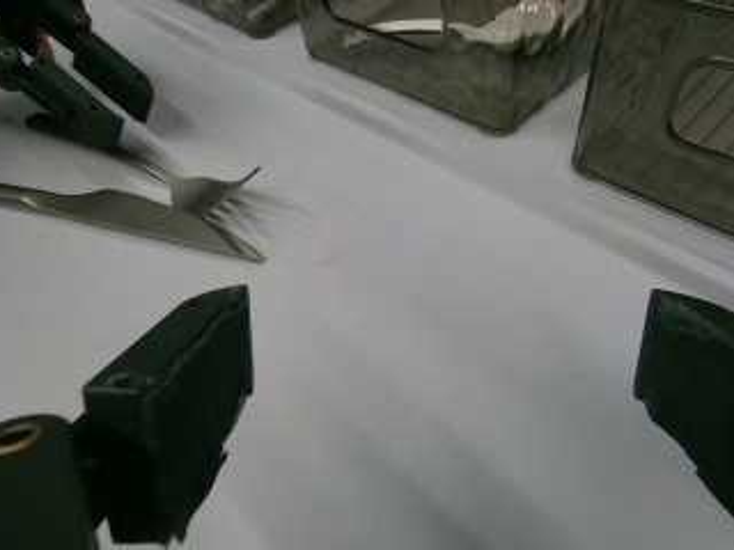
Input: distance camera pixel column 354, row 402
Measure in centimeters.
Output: 15.7 centimeters
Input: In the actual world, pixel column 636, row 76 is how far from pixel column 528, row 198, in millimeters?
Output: 58 millimeters
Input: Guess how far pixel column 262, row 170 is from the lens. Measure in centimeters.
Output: 24.0 centimeters
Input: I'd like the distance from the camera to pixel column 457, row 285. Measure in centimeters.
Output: 18.0 centimeters
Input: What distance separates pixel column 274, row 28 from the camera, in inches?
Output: 13.2 inches
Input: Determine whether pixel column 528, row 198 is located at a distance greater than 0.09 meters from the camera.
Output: Yes
